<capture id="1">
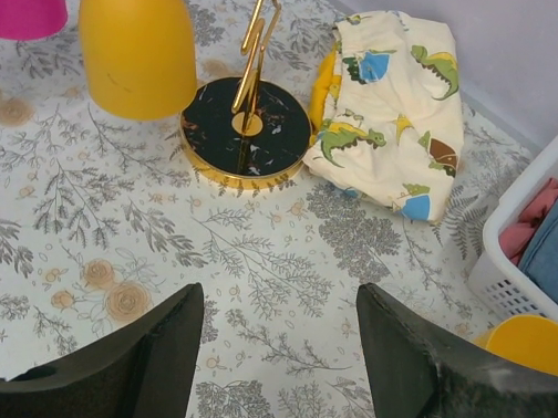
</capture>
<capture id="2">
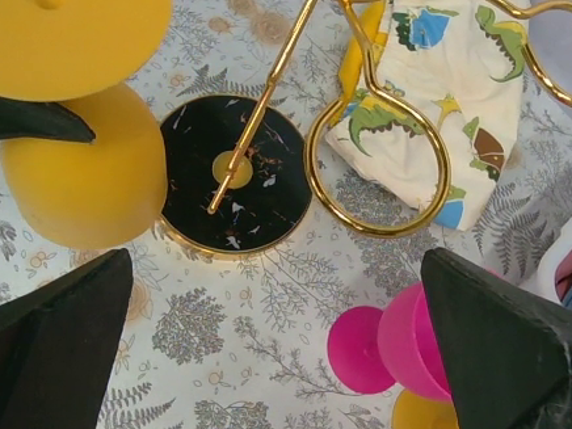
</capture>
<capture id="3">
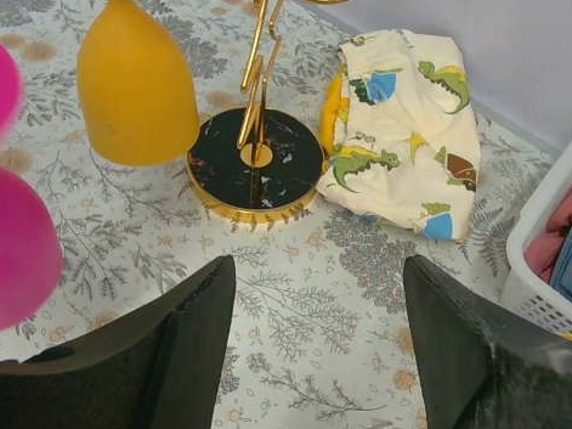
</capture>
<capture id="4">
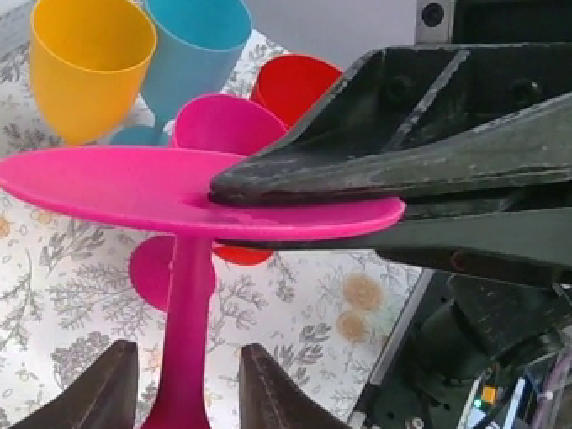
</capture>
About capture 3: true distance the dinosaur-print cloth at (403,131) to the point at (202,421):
48.2 cm
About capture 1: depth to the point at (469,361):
7.8 cm
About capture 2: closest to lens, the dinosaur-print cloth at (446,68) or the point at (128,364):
The point at (128,364)
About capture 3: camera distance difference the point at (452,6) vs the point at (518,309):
15.7 cm
